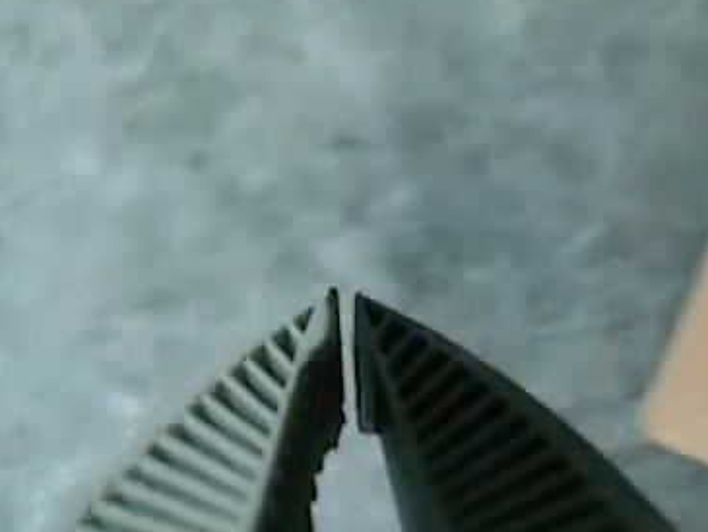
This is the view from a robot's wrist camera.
Q: In the actual world, the spot at pixel column 699, row 218 is how far from the spot at pixel column 247, row 441? No need to be exact.
A: 81 millimeters.
Q: From where the camera sits, does the spot at pixel column 247, row 441 lie nearer than the spot at pixel column 635, row 61?
A: Yes.
Q: Please determine how far apart the spot at pixel column 130, row 255 and the spot at pixel column 51, row 200 are. No need to be exact.
A: 16 millimeters.
Q: the depth at the spot at pixel column 699, row 218? No need to be exact.
A: 136 millimeters.
Q: depth from camera for the spot at pixel column 466, row 237
No need to be exact.
A: 142 millimeters.
